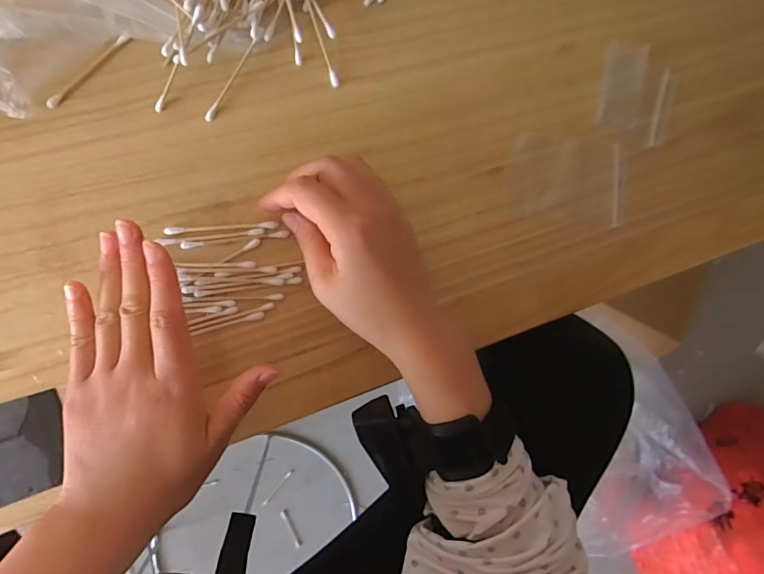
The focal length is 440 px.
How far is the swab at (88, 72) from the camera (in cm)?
29.2
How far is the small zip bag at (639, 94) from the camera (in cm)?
35.7
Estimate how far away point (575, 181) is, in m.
0.347
